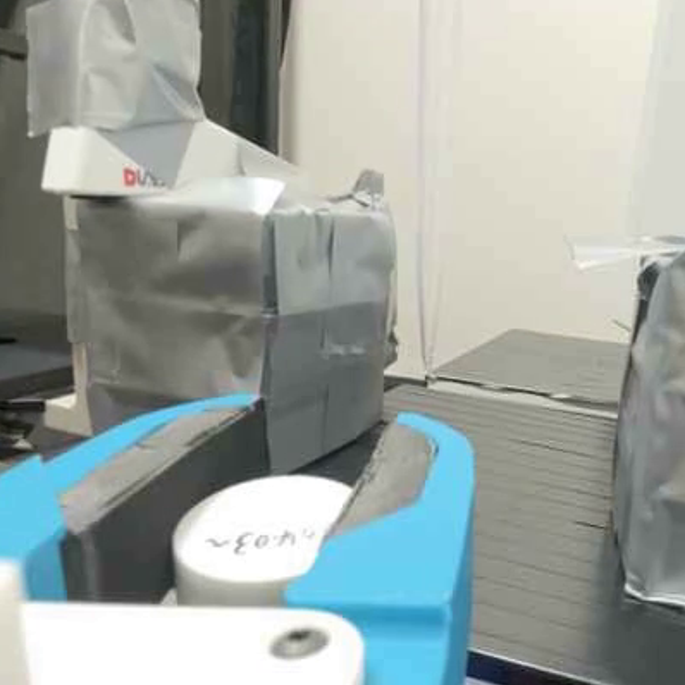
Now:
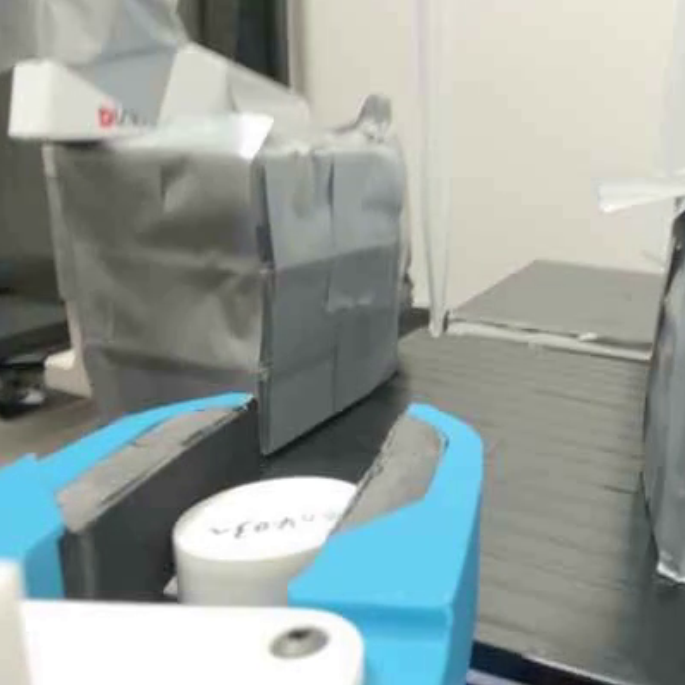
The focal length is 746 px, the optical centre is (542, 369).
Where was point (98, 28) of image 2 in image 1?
[129, 100]
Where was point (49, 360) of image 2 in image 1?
[50, 400]
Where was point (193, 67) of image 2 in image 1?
[209, 139]
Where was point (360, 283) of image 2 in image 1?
[352, 333]
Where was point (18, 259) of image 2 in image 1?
[16, 313]
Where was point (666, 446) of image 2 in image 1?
[633, 474]
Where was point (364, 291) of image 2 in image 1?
[355, 342]
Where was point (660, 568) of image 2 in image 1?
[627, 588]
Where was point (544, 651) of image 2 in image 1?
[524, 656]
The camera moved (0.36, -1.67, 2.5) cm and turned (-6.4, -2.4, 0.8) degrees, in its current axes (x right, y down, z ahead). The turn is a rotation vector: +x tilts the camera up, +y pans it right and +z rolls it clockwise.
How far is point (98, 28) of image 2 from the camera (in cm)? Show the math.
Match in image 1: (129, 100)
Lens distortion: too large to triangulate
Depth by eye ≈ 26.0 cm
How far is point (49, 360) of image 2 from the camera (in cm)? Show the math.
Match in image 1: (50, 400)
Lens distortion: too large to triangulate
Depth by eye ≈ 32.0 cm
